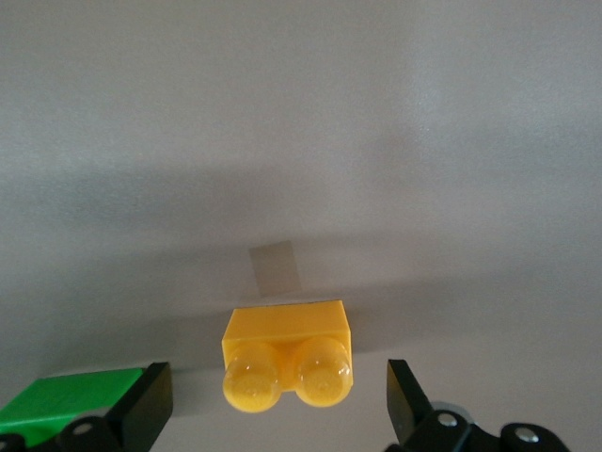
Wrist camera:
How distant is the small orange-yellow plastic brick at (287, 355) from the gripper fingertips? Reply in plain English.
roughly 2.0cm
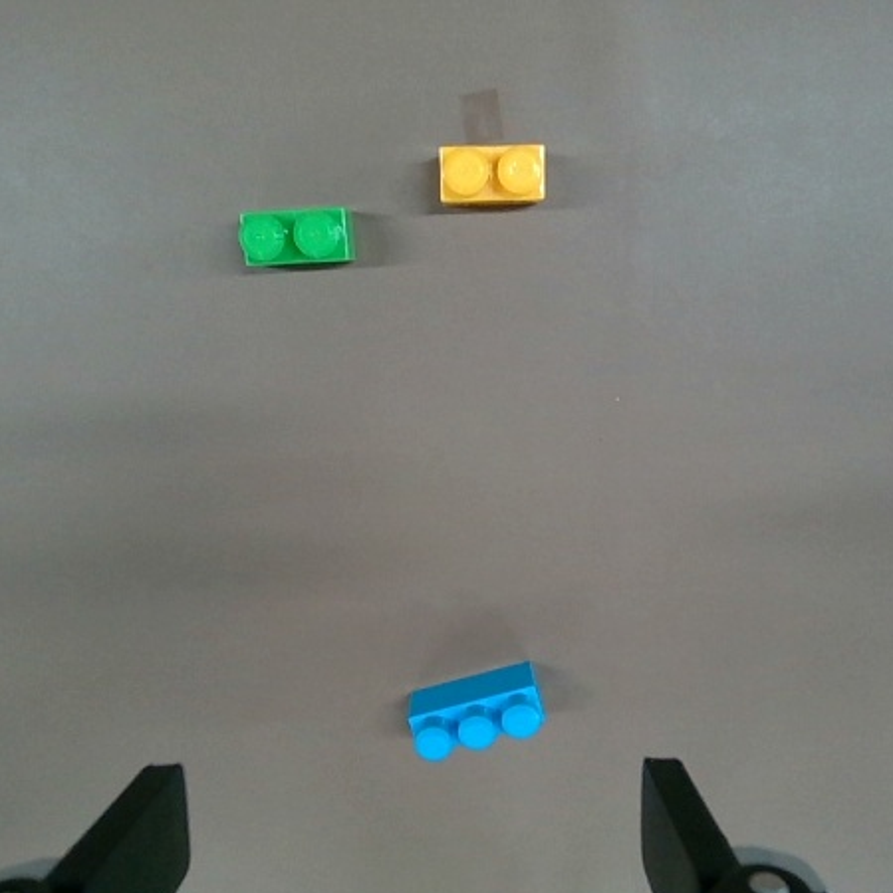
How distant is the yellow block at (493, 175) from the gripper fingertips? Reply in plain English.
roughly 38.1cm
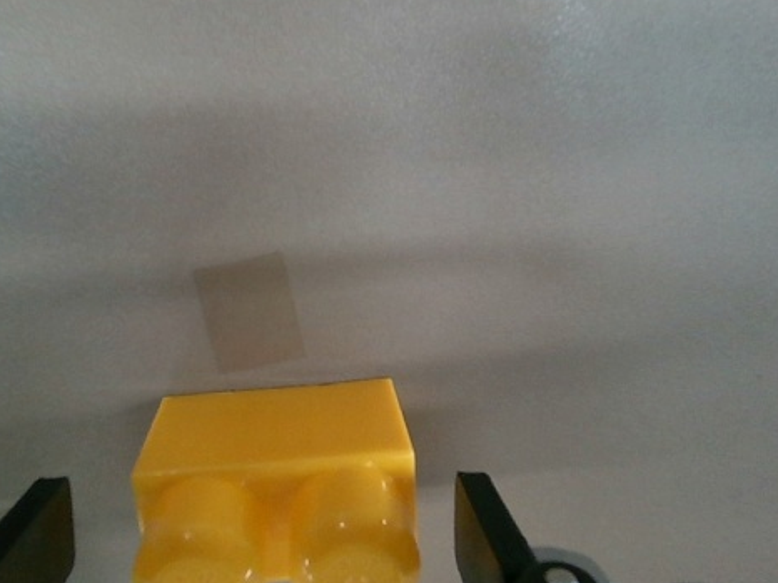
How distant is the block at (272, 505) from the gripper fingertips? Reply in plain English.
roughly 1.5cm
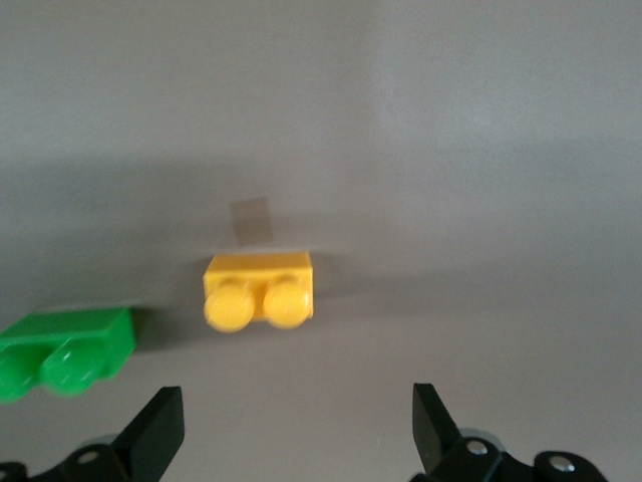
How distant is the green brick at (64, 350) from the gripper fingertips? Reply in plain English.
roughly 14.9cm
